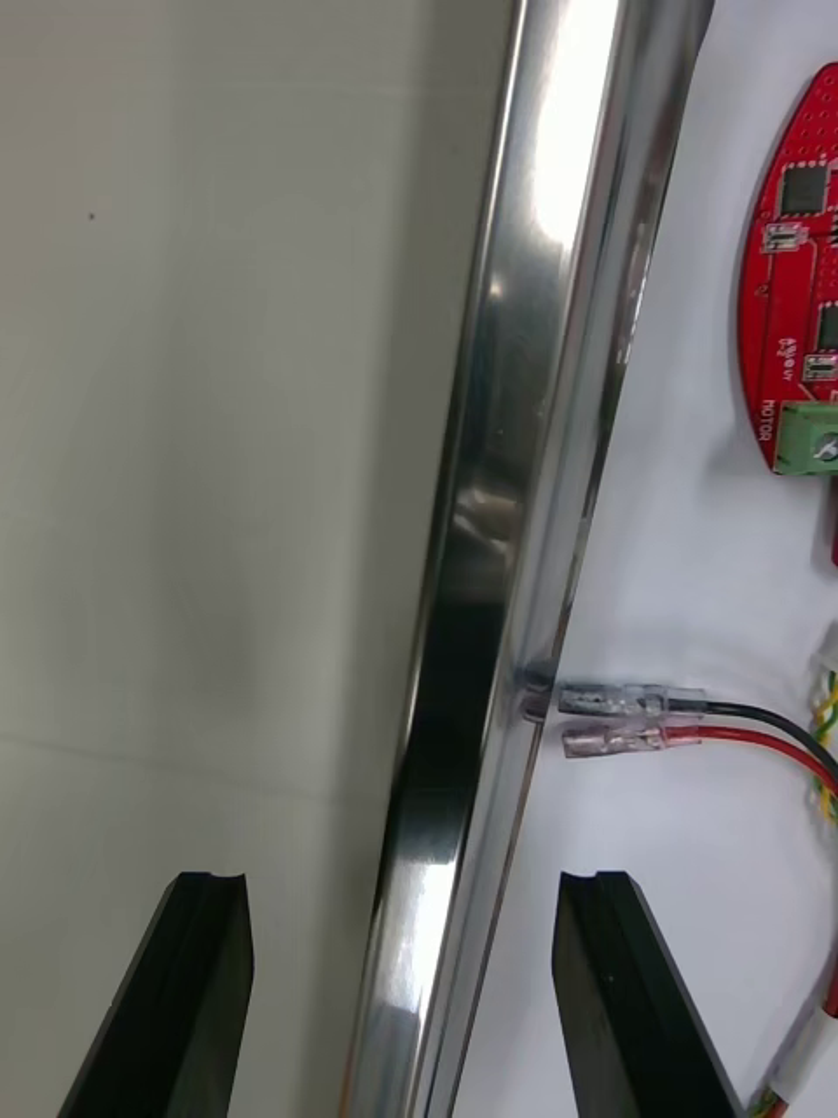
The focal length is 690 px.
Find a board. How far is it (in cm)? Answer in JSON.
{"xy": [793, 282], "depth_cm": 9.4}
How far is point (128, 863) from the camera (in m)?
0.133
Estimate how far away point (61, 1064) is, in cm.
15.1
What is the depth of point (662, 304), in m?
0.098
